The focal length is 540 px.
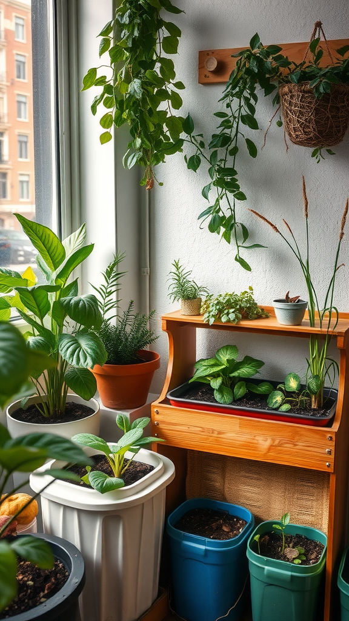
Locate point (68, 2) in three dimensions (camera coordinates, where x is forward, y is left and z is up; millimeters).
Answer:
(2146, 418, 1215)

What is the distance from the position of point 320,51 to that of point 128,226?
3.13 ft

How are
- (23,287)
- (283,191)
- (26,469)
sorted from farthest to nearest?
(283,191)
(23,287)
(26,469)

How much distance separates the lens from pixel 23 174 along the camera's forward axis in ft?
6.57

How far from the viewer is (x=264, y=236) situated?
6.72ft

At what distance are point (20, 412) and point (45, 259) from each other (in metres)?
0.54

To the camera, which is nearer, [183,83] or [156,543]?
[156,543]

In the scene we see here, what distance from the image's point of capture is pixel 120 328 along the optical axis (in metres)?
2.06

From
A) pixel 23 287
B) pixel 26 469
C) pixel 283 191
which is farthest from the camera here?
pixel 283 191

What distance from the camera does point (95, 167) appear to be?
7.18ft

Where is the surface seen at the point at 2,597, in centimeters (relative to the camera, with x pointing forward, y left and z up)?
(79, 25, -41)

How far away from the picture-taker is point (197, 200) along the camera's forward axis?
7.09 ft

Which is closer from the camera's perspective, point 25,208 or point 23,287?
point 23,287

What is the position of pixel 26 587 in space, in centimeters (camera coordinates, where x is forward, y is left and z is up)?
(127, 35, -65)

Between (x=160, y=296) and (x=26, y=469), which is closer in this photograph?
(x=26, y=469)

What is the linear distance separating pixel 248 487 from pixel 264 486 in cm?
6

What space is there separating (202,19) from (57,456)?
1792 mm

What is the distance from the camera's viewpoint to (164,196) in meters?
2.23

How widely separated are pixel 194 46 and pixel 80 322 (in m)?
1.18

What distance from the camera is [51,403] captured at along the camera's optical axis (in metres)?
1.88

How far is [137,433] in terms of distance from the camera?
5.41ft

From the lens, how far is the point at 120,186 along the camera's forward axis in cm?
217

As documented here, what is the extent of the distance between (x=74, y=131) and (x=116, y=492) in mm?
1422
